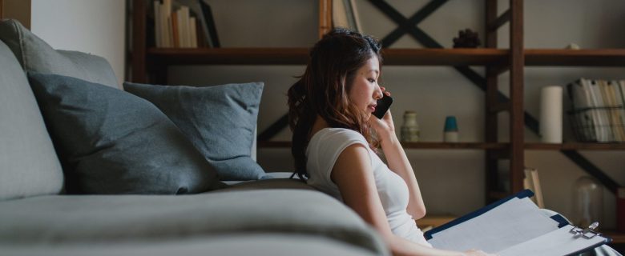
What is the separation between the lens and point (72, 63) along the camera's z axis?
1.53 meters

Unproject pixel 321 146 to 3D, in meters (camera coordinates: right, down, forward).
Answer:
(0.02, 0.04, 1.22)

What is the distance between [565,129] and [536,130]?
0.16 meters

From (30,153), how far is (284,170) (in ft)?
7.40

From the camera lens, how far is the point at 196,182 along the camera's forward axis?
50.3 inches

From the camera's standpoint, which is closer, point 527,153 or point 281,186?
point 281,186

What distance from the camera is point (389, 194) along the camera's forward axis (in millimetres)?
1255

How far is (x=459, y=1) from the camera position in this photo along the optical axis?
10.5 feet

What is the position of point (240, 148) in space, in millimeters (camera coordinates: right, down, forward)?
(-229, 65, 1869)

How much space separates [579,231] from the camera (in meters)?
1.32

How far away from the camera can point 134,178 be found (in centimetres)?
119

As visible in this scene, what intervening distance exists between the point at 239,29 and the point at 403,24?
2.94ft

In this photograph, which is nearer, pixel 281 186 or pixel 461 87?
pixel 281 186

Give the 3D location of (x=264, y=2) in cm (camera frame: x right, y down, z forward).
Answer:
(-26, -69, 320)

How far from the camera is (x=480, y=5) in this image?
3.19 metres

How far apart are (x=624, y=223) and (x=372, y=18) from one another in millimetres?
1680

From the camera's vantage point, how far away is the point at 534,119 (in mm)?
3184

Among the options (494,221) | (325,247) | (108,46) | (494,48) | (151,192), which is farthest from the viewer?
(494,48)

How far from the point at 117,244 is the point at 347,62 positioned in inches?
35.0

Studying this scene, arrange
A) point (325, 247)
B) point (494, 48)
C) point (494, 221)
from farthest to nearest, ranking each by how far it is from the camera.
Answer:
point (494, 48)
point (494, 221)
point (325, 247)

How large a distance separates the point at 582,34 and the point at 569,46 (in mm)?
422

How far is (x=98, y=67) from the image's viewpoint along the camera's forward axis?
173 cm

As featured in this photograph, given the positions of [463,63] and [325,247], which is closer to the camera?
[325,247]
